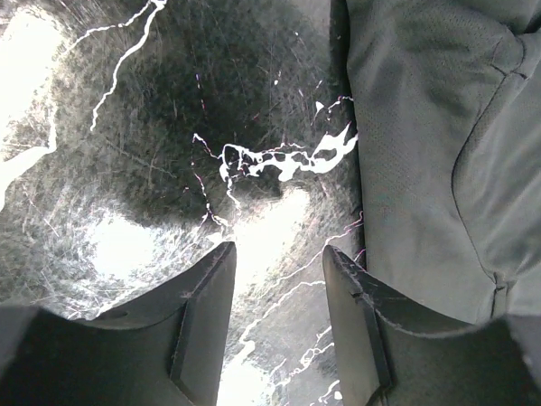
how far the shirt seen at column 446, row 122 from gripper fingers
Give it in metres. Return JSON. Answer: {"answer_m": 0.111}
